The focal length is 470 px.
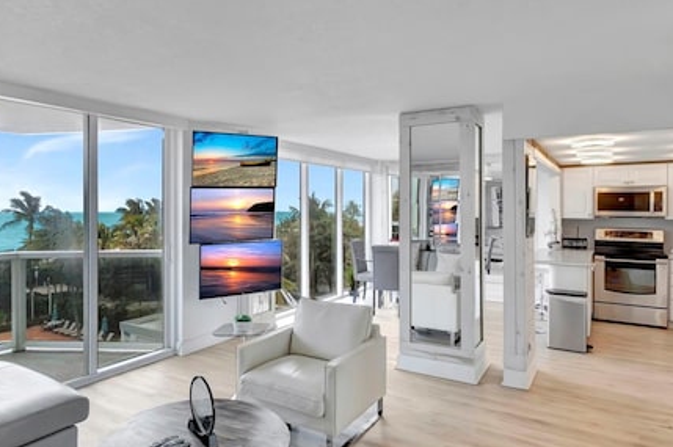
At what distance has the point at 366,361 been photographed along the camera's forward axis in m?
3.15

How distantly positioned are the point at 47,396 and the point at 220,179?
2644 mm

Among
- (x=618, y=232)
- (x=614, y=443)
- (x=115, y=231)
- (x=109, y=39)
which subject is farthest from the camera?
(x=618, y=232)

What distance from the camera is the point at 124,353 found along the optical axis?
4263 millimetres

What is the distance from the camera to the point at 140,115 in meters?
4.16

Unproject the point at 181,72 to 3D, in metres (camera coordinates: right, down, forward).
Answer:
(-1.05, -1.02, 3.06)

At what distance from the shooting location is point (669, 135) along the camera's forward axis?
4.44 metres

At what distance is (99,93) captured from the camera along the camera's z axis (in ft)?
11.6

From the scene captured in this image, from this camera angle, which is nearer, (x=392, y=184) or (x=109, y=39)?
(x=109, y=39)

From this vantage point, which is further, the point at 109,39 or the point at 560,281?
the point at 560,281

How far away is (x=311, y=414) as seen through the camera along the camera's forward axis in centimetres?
280

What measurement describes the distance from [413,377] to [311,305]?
4.54ft

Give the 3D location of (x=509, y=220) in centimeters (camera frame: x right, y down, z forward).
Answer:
(145, -3, 419)

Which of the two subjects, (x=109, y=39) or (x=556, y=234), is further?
(x=556, y=234)

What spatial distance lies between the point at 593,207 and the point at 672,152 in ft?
3.94

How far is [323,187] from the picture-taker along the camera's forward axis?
7.30 metres

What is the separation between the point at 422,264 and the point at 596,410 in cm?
170

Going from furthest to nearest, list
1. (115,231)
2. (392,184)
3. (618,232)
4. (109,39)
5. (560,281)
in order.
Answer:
(392,184), (618,232), (560,281), (115,231), (109,39)

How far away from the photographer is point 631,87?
3.69m

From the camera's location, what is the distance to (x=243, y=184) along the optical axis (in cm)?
481

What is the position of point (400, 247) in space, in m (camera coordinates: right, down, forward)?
(0.59, 0.22, 4.57)

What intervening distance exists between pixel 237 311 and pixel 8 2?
378cm

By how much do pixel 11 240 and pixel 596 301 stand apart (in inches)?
266
